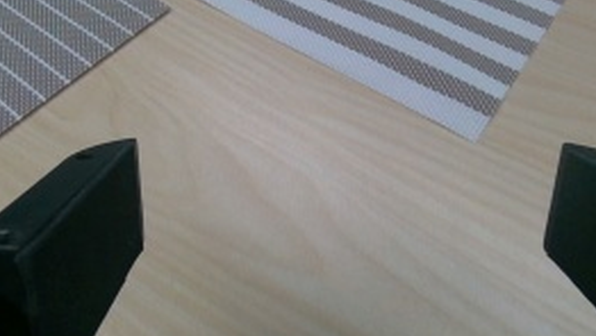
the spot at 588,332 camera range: 16.8 cm
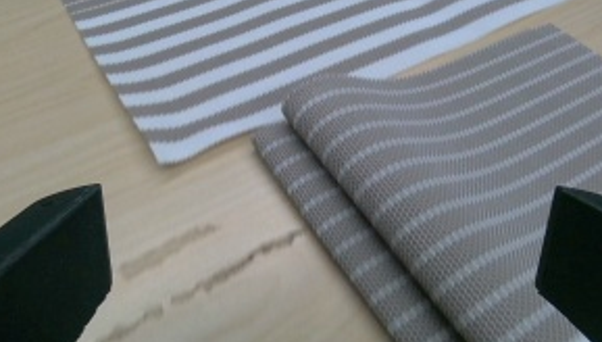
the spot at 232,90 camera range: 26.7 cm
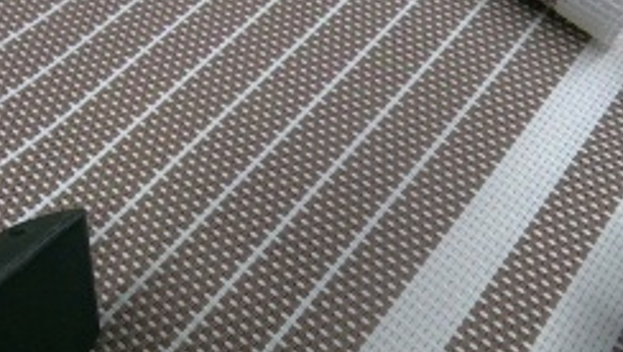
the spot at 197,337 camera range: 9.8 cm
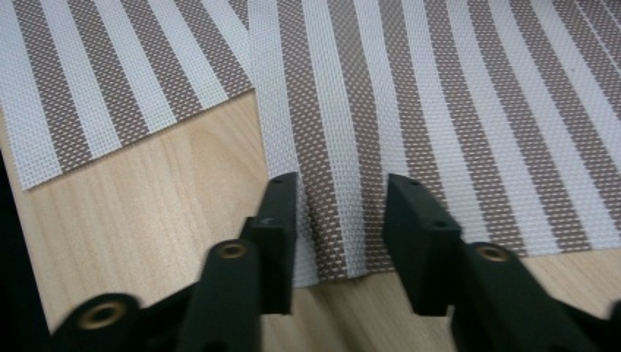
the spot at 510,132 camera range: 12.9 cm
